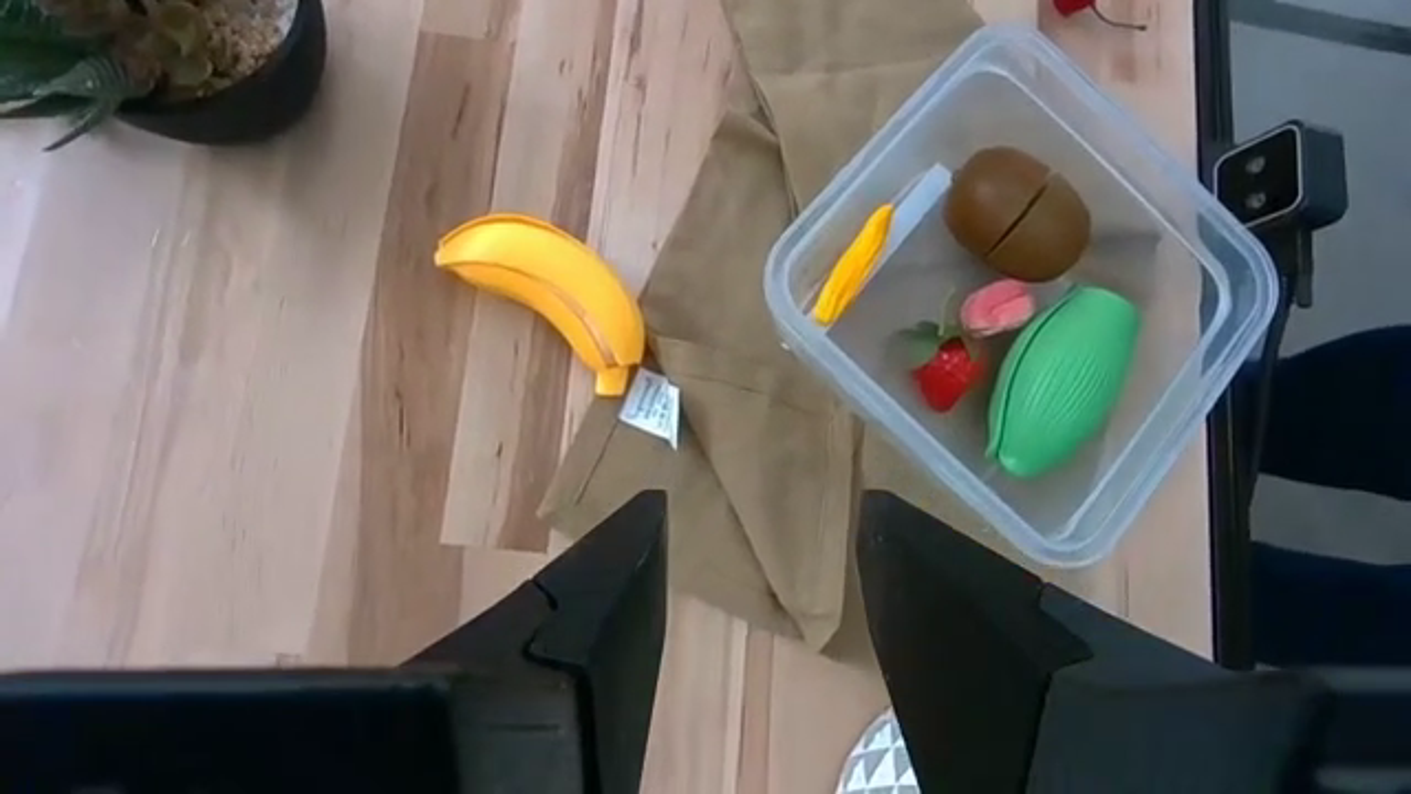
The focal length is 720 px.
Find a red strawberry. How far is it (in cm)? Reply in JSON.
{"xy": [949, 371], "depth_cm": 31.0}
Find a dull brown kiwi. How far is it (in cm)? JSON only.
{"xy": [1017, 210], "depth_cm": 30.8}
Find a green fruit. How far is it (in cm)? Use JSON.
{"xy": [1065, 367], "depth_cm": 30.4}
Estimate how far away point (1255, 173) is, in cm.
35.1
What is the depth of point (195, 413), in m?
0.29
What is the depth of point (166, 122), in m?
0.26
